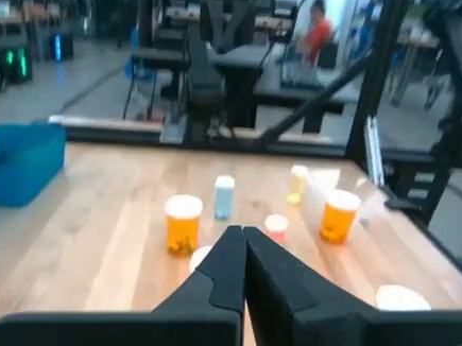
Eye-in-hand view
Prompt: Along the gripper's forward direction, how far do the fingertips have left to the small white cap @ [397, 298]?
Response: 15.7 cm

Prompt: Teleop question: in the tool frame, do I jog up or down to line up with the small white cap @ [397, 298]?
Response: down

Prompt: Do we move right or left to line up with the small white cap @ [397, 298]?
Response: right

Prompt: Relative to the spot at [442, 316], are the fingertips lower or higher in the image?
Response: higher

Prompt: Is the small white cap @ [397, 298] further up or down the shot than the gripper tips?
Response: down

